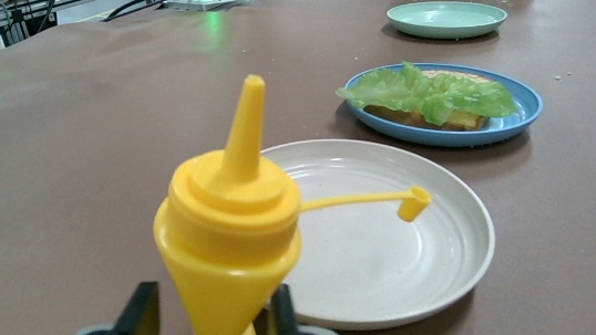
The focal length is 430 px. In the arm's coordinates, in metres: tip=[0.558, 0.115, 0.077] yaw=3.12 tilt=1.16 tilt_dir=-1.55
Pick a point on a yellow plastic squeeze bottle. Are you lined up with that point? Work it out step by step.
Yellow plastic squeeze bottle: pixel (227, 238)
Spot straight below the gripper: (216, 306)
Error right in the image ≈ 0.011 m
Error up in the image ≈ -0.027 m, after correcting for the viewing angle (in raw pixels, the point is above the landing spot)
Image right, in the arm's axes = (cos(yaw), sin(yaw)) = (cos(3.12), sin(3.12)) = (-1.000, 0.022)
Image up, in the arm's axes = (-sin(yaw), cos(yaw)) = (-0.022, -1.000)
Move = error right × image right + error up × image up = 0.011 × (-1.000, 0.022) + (-0.027) × (-0.022, -1.000) = (-0.010, 0.027) m
Target = tip + move = (0.558, 0.115) + (-0.010, 0.027) = (0.548, 0.142) m
Distance to move = √((-0.010)² + 0.027²) = 0.029 m
Lined up (within 0.02 m)? 0.029 ≥ 0.02, so no
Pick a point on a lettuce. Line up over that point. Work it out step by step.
Lettuce: pixel (404, 89)
Spot straight below the gripper: (216, 306)
Error right in the image ≈ 0.177 m
Error up in the image ≈ 0.304 m
Image right, in the arm's axes = (cos(yaw), sin(yaw)) = (cos(3.12), sin(3.12)) = (-1.000, 0.022)
Image up, in the arm's axes = (-sin(yaw), cos(yaw)) = (-0.022, -1.000)
Move = error right × image right + error up × image up = 0.177 × (-1.000, 0.022) + 0.304 × (-0.022, -1.000) = (-0.184, -0.300) m
Target = tip + move = (0.558, 0.115) + (-0.184, -0.300) = (0.374, -0.185) m
Distance to move = √((-0.184)² + (-0.300)²) = 0.352 m
Lined up to begin with (within 0.02 m)? 0.352 ≥ 0.02, so no
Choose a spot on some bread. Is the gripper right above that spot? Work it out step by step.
Bread: pixel (461, 121)
Spot straight below the gripper: (216, 306)
Error right in the image ≈ 0.219 m
Error up in the image ≈ 0.261 m
Image right, in the arm's axes = (cos(yaw), sin(yaw)) = (cos(3.12), sin(3.12)) = (-1.000, 0.022)
Image up, in the arm's axes = (-sin(yaw), cos(yaw)) = (-0.022, -1.000)
Move = error right × image right + error up × image up = 0.219 × (-1.000, 0.022) + 0.261 × (-0.022, -1.000) = (-0.225, -0.256) m
Target = tip + move = (0.558, 0.115) + (-0.225, -0.256) = (0.333, -0.141) m
Distance to move = √((-0.225)² + (-0.256)²) = 0.341 m
Lined up (within 0.02 m)? 0.341 ≥ 0.02, so no
